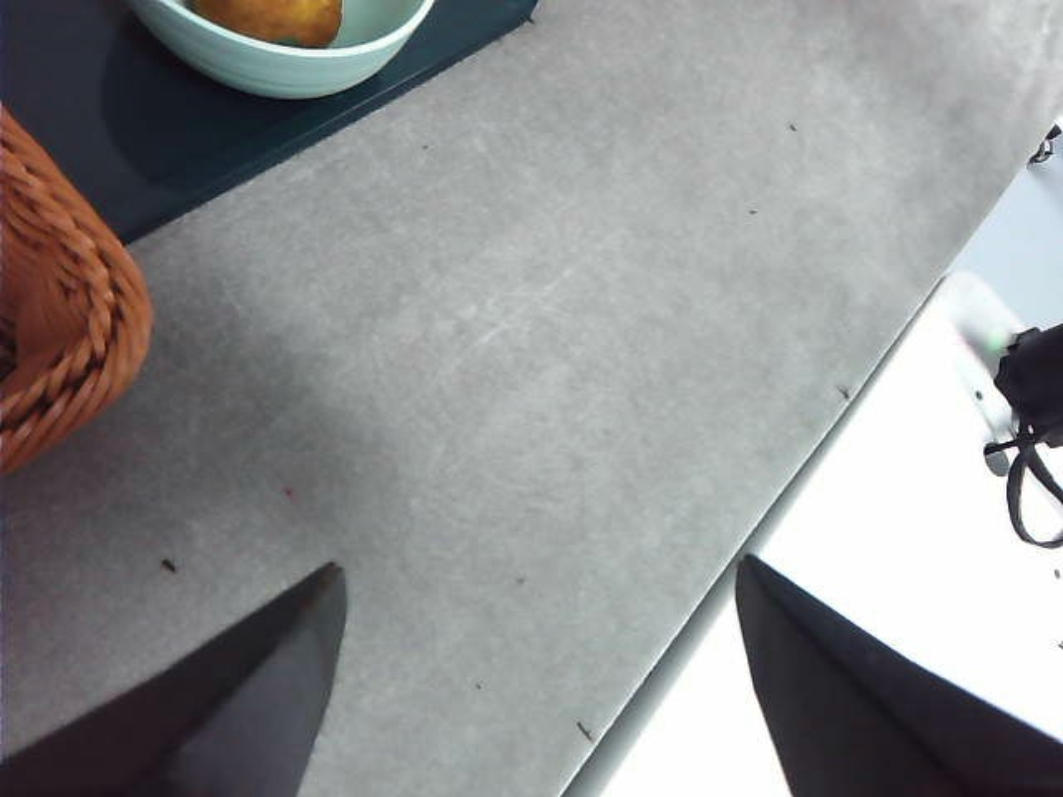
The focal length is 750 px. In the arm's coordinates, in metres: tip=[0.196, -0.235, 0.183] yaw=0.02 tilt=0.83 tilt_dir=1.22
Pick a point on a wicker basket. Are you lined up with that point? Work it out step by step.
Wicker basket: pixel (75, 306)
Going straight down, the gripper lands at: (376, 655)
Offset right in the image ~ -0.097 m
Offset up in the image ~ 0.082 m
Image right, in the arm's axes = (cos(yaw), sin(yaw)) = (cos(0.02), sin(0.02)) = (1.000, 0.020)
Image up, in the arm's axes = (-sin(yaw), cos(yaw)) = (-0.020, 1.000)
Move = offset right * image right + offset up * image up = -0.097 * (1.000, 0.020) + 0.082 * (-0.020, 1.000) = (-0.099, 0.080) m
Goal = tip + move = (0.196, -0.235) + (-0.099, 0.080) = (0.097, -0.155) m
Distance to move = sqrt((-0.099)**2 + 0.080**2) = 0.127 m
Lined up (within 0.02 m)? 0.127 >= 0.02, so no
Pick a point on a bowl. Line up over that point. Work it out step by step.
Bowl: pixel (249, 65)
Going straight down, the gripper lands at: (376, 655)
Offset right in the image ~ -0.068 m
Offset up in the image ~ 0.187 m
Image right, in the arm's axes = (cos(yaw), sin(yaw)) = (cos(0.02), sin(0.02)) = (1.000, 0.020)
Image up, in the arm's axes = (-sin(yaw), cos(yaw)) = (-0.020, 1.000)
Move = offset right * image right + offset up * image up = -0.068 * (1.000, 0.020) + 0.187 * (-0.020, 1.000) = (-0.072, 0.186) m
Goal = tip + move = (0.196, -0.235) + (-0.072, 0.186) = (0.124, -0.049) m
Distance to move = sqrt((-0.072)**2 + 0.186**2) = 0.199 m
Lined up before moving (within 0.02 m)? 0.199 >= 0.02, so no
